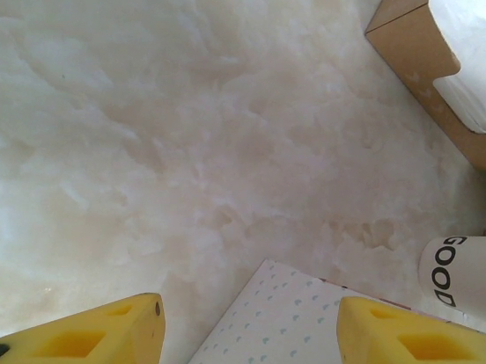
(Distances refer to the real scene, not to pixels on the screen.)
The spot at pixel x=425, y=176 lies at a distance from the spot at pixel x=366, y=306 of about 29.0cm.
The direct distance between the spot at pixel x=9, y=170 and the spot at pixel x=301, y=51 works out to 20.9cm.
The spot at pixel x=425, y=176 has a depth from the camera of 32.9cm.
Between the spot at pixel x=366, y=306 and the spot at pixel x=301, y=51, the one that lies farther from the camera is the spot at pixel x=301, y=51.
